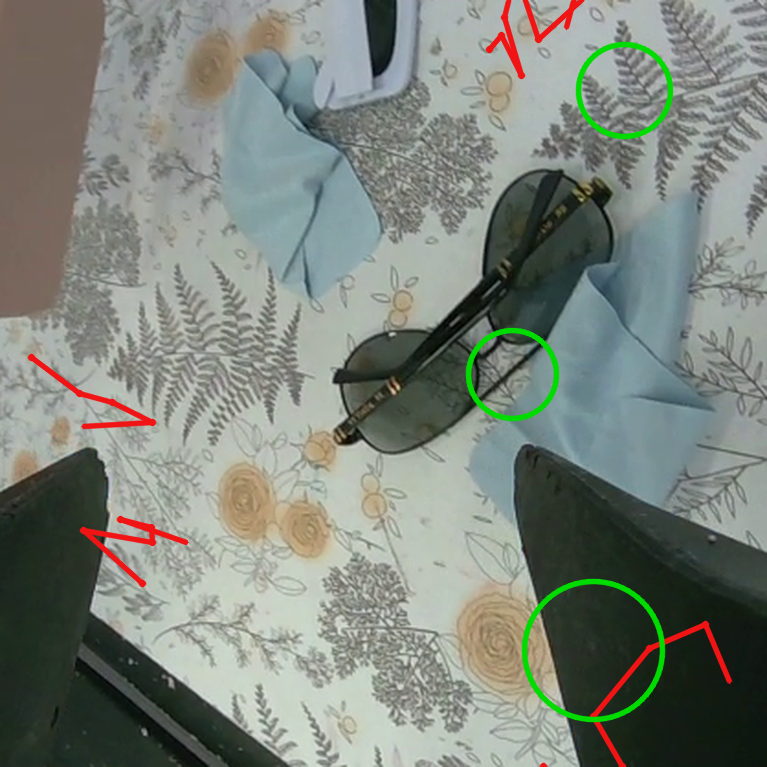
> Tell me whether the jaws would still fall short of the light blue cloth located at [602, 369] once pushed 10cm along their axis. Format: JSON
{"result": false}
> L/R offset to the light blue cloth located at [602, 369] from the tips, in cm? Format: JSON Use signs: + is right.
{"right_cm": 10.4}
